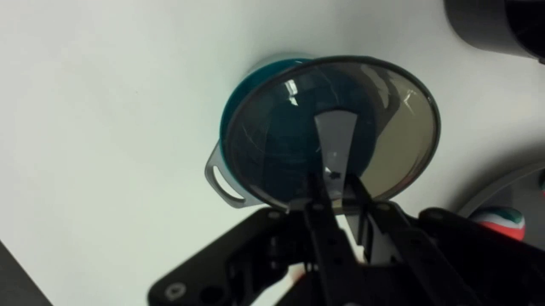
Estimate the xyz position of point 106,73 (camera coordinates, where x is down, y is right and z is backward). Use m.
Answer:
(-0.073, -0.152, -0.284)

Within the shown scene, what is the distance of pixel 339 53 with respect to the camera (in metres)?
0.279

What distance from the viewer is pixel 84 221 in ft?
1.145

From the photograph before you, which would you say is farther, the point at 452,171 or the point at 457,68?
the point at 452,171

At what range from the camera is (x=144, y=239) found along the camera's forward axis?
359 millimetres

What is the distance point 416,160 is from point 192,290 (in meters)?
0.143

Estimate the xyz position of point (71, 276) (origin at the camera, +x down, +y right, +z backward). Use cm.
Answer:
(15.0, -24.7, -38.2)

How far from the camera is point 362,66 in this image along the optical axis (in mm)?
154

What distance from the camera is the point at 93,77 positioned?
28.5 centimetres

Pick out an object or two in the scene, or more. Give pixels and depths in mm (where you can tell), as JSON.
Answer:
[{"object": "pot", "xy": [250, 85]}, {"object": "lid", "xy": [281, 140], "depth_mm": 174}]

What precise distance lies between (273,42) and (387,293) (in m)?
0.236

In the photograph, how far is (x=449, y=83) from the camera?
29.1 centimetres

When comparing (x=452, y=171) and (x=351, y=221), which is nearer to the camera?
(x=351, y=221)

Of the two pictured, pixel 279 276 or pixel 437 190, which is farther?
pixel 437 190

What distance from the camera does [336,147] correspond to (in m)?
0.163

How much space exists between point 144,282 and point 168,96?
24.1cm

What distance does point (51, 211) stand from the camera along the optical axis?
0.343m

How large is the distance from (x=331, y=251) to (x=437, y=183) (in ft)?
0.940
